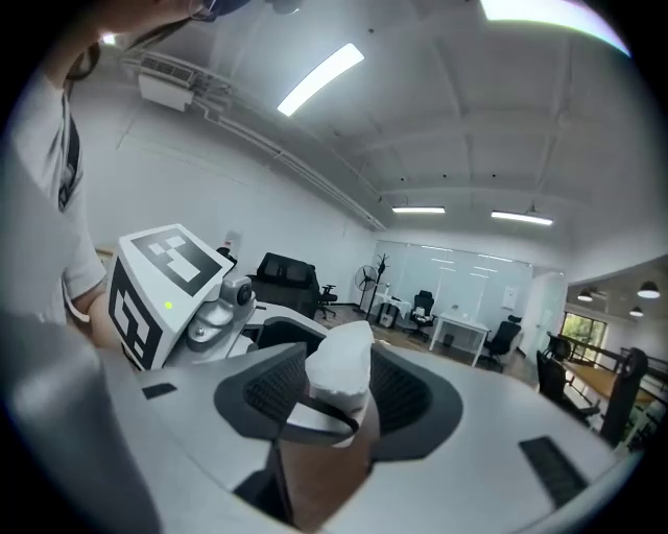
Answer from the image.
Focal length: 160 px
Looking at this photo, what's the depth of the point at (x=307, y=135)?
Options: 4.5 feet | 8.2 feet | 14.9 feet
8.2 feet
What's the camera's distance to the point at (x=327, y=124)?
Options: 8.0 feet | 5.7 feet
8.0 feet
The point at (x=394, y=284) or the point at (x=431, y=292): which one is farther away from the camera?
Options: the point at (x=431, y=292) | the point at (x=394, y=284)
the point at (x=394, y=284)
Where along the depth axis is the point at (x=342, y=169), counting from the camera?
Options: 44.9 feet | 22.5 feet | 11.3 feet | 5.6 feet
11.3 feet
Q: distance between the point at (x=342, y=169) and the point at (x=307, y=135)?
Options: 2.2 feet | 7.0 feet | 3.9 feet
3.9 feet
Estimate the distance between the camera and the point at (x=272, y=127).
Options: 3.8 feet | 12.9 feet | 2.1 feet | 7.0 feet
7.0 feet
